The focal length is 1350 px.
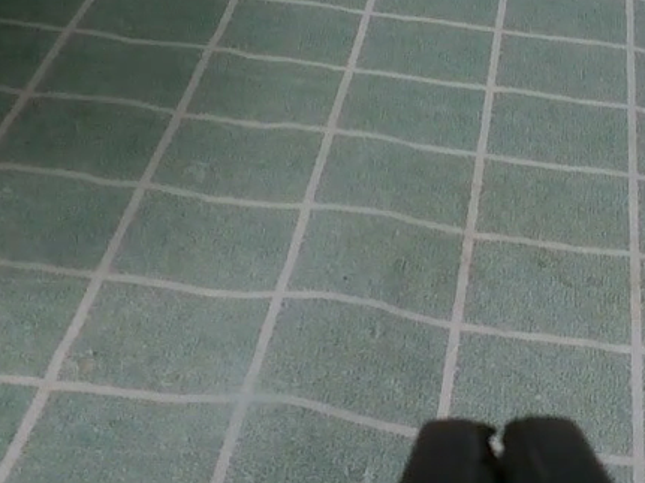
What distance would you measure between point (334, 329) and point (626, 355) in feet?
0.256

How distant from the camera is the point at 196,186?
40.7 centimetres

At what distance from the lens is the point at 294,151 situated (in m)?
0.423

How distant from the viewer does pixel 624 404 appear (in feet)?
1.129

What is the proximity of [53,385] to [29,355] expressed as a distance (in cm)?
1.3

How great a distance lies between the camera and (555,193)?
413mm

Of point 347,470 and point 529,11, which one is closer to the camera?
point 347,470

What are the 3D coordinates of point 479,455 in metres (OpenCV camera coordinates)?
(0.012, 0.017, 0.107)

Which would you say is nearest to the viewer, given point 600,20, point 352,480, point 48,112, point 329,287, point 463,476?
point 463,476

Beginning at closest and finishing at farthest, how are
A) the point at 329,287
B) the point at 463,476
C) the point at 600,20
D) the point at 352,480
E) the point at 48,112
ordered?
the point at 463,476
the point at 352,480
the point at 329,287
the point at 48,112
the point at 600,20

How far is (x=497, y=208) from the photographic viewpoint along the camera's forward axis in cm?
40.4

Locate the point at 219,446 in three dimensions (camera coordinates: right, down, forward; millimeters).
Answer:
(-24, 48, 328)

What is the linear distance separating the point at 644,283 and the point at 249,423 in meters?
0.123

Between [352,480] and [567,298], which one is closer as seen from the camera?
[352,480]

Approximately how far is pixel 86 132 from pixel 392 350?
0.130 meters

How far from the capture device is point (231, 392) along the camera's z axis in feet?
1.121

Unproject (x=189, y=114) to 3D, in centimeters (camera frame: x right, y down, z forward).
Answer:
(-4.2, -4.1, 43.6)

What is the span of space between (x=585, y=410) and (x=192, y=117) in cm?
16.4

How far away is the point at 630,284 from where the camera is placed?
1.249 ft

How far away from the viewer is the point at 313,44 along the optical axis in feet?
1.550

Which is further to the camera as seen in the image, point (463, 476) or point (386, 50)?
point (386, 50)

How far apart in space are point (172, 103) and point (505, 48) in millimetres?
121

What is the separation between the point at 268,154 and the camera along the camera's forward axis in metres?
0.421
